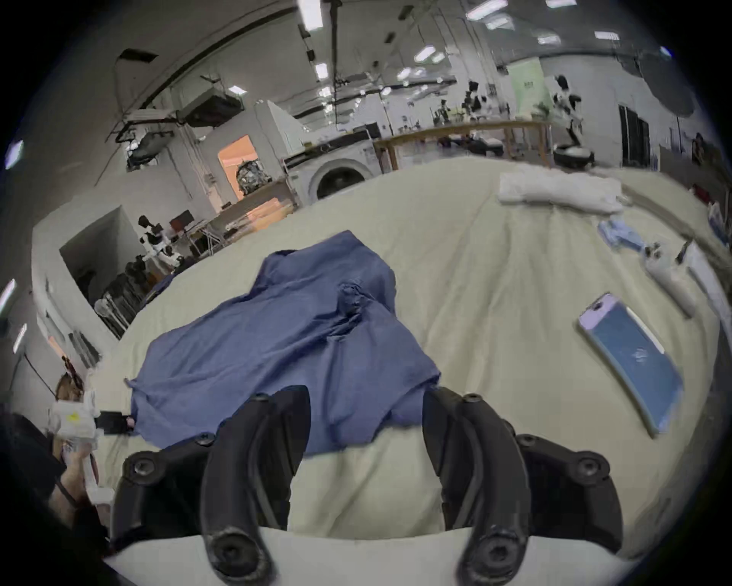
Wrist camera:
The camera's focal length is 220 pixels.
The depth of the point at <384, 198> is 589 mm.
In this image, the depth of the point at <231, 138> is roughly 4326 mm.
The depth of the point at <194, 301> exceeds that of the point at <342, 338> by 294 mm.
